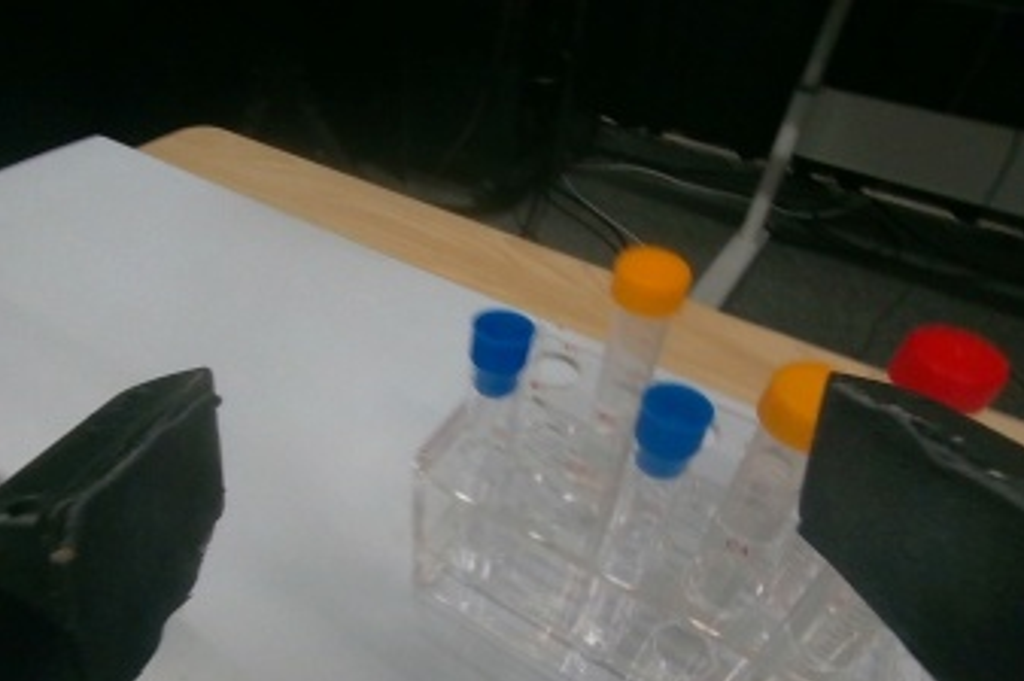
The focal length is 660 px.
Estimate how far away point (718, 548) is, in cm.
17.9
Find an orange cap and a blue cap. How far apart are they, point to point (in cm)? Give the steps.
Orange cap: pixel (651, 272), depth ≈ 18.4 cm
Blue cap: pixel (502, 326), depth ≈ 17.0 cm
Difference across the image ≈ 4.6 cm
Depth difference = 18.4 − 17.0 = 1.4 cm
Straight-line distance = √(difference across the image² + depth difference²) = √(4.6² + 1.4²) = 4.8 cm
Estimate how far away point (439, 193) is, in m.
1.64
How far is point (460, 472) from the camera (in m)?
0.19
